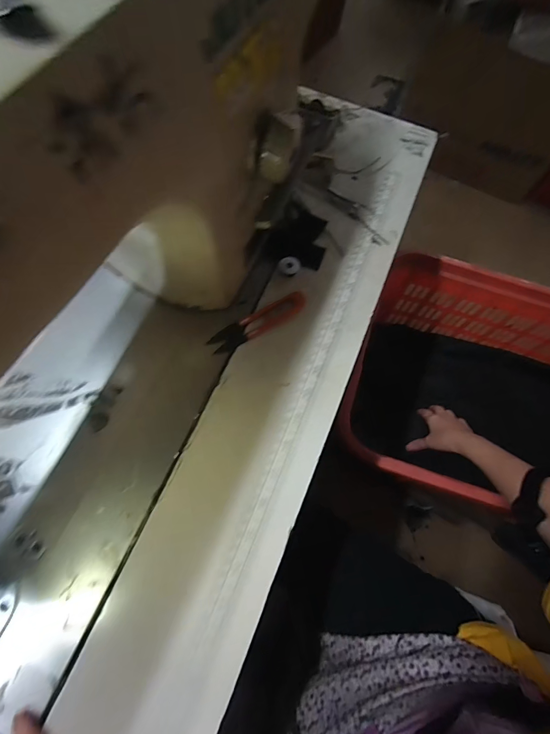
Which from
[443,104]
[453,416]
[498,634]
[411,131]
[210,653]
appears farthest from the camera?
[443,104]

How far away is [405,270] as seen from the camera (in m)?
0.722

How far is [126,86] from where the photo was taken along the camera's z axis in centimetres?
13.3

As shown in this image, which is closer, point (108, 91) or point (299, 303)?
point (108, 91)

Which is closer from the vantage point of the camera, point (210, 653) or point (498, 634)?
point (210, 653)

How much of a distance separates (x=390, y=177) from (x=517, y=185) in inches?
47.51

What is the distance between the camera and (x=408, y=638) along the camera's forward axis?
1.261 ft

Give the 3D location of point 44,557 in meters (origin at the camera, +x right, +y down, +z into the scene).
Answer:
(-0.173, 0.143, 0.260)

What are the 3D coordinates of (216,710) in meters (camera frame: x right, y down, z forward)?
(-0.040, 0.235, 0.237)

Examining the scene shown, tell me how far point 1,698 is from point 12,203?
315 millimetres

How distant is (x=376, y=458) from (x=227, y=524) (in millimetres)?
321

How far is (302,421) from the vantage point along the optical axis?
0.307m

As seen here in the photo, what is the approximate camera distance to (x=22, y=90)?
0.104 meters

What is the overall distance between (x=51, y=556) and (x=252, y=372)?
209mm

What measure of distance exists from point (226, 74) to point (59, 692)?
399 millimetres

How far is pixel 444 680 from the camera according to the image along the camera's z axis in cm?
34.4

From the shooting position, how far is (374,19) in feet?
5.637

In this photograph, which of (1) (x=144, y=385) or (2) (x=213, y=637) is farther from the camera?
(1) (x=144, y=385)

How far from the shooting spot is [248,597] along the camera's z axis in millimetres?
259

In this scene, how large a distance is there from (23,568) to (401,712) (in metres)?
0.364

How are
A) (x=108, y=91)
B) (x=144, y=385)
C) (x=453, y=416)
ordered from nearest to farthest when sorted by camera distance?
(x=108, y=91)
(x=144, y=385)
(x=453, y=416)

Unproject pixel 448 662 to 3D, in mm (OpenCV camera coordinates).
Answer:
(180, 306, 358)

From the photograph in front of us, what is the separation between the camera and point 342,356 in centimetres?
33.0
